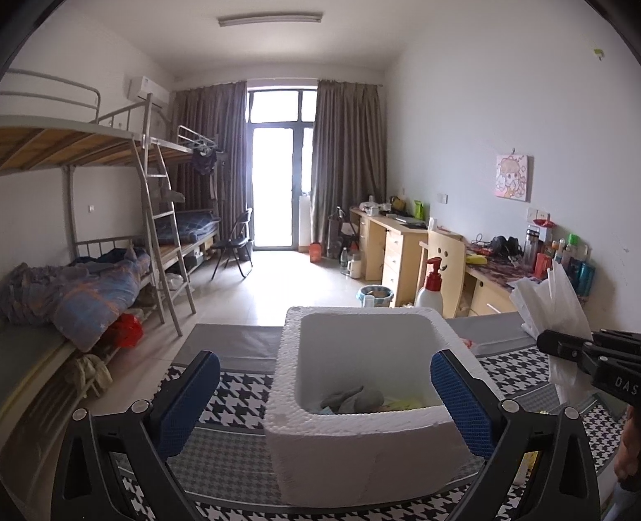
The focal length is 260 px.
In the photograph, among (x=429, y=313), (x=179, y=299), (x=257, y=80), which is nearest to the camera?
(x=429, y=313)

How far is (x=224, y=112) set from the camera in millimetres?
3197

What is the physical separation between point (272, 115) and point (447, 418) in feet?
13.835

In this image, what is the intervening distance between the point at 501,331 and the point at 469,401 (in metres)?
0.607

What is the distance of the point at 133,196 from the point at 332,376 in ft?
11.329

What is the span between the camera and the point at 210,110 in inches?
124.08

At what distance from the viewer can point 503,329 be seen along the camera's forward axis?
508 mm

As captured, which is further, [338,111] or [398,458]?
[338,111]

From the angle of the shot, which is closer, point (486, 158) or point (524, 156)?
point (524, 156)

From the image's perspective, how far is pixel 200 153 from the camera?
2.481 meters

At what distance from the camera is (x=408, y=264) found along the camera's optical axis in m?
1.882

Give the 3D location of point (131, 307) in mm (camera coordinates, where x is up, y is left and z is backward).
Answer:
(-372, 1649, -1750)

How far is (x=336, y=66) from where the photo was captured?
10.384ft

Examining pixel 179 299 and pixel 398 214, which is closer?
pixel 179 299

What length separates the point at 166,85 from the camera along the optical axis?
2669 mm

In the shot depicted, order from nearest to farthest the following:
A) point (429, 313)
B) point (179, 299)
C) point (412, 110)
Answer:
point (429, 313) < point (179, 299) < point (412, 110)

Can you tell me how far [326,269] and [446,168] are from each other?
6.126 ft

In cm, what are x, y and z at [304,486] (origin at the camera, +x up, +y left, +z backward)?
(-18.4, 1.4, -14.8)

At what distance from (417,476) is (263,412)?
23.2 centimetres

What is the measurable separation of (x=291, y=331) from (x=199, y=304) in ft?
7.431

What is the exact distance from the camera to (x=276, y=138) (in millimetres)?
3592

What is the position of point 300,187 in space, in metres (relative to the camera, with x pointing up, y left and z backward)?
(1.139, 0.305, -3.839)

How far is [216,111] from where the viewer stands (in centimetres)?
316.4
